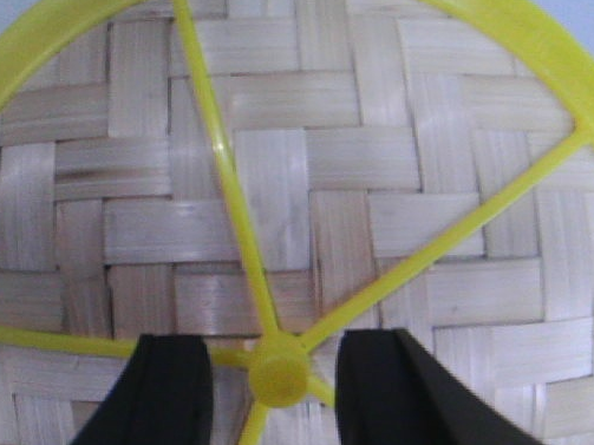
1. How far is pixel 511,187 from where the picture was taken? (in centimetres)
15.1 centimetres
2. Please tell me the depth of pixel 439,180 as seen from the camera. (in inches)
5.8 inches
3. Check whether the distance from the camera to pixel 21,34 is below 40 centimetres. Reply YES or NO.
YES
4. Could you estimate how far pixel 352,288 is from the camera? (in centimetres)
14.2 centimetres
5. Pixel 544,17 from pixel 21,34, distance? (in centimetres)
13.8 centimetres
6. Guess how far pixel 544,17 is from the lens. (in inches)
6.2 inches
